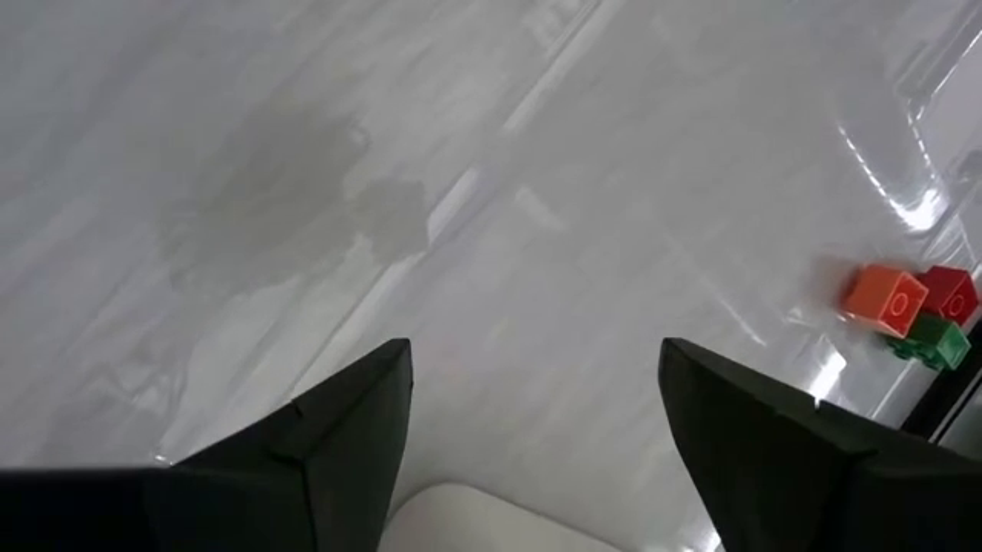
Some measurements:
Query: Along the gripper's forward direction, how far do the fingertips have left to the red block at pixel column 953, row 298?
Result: Still 0.185 m.
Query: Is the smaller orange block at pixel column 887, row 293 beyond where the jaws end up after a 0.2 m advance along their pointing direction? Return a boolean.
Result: false
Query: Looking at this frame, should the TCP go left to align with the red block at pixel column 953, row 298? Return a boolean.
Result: false
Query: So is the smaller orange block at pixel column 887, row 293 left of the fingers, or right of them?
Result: Easy: right.
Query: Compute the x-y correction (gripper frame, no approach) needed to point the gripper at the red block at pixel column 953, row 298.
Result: In the end effector's frame, pointing the fingers straight at the red block at pixel column 953, row 298 calls for a shift of 0.273 m to the right and 0.063 m down.
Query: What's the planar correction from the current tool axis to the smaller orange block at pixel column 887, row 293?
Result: It's 0.216 m to the right and 0.052 m down.
